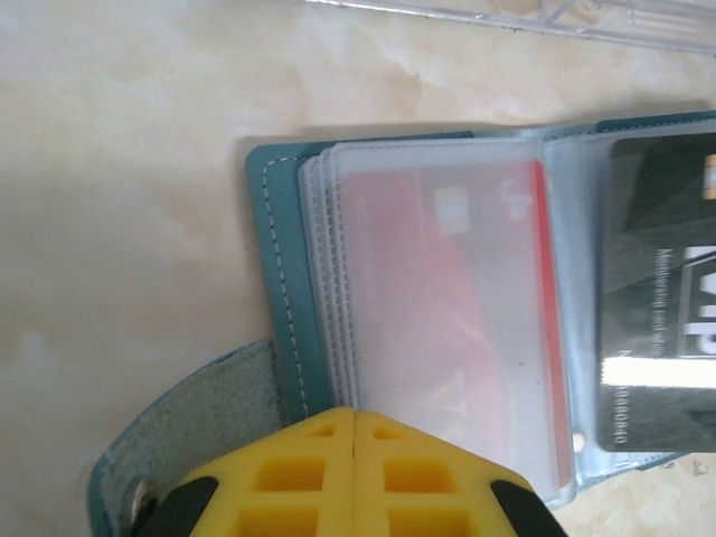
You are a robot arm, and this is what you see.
> How far back from the lens is the point at (88, 463)? (Unit: inches) Tell me briefly.
Roughly 3.4 inches from the viewpoint.
> How far back from the lens is the point at (464, 143)? (Unit: inches) Tell me briefly.
Roughly 4.1 inches from the viewpoint.
> How far back from the lens is the point at (554, 43)? (Unit: inches) Tell me briefly.
Roughly 4.9 inches from the viewpoint.
> How far back from the lens is the point at (660, 232)? (Unit: inches) Tell me briefly.
Roughly 4.4 inches from the viewpoint.
> How far back from the lens is the point at (593, 501)? (Unit: inches) Tell me briefly.
Roughly 5.1 inches from the viewpoint.
